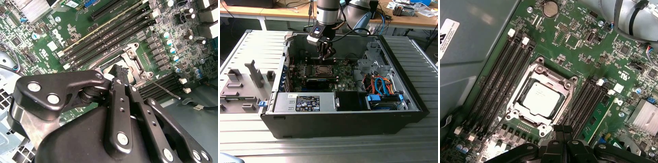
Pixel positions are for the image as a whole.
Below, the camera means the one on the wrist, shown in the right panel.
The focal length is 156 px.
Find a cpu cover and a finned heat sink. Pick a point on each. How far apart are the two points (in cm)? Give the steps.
Cpu cover: at (567, 93), depth ≈ 22.0 cm
Finned heat sink: at (647, 118), depth ≈ 23.0 cm
Difference across the image ≈ 12.8 cm
Depth difference = 23.0 − 22.0 = 1.0 cm
Straight-line distance = √(difference across the image² + depth difference²) = √(12.8² + 1.0²) = 12.8 cm
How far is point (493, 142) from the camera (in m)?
0.22
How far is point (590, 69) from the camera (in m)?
0.23
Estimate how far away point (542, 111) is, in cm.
21.9
